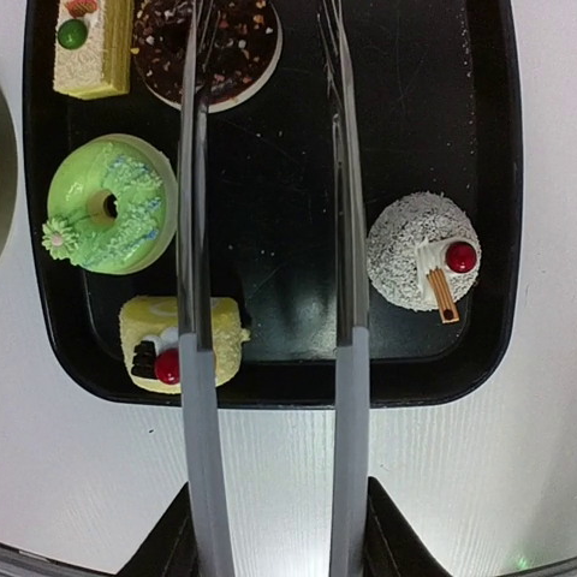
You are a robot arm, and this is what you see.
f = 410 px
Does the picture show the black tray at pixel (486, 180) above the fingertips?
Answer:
Yes.
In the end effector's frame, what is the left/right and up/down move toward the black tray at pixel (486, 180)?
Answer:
9.9 centimeters to the right, 5.5 centimeters up.
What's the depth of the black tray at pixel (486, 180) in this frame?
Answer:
About 17.8 centimeters.
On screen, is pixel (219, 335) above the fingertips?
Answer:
Yes.
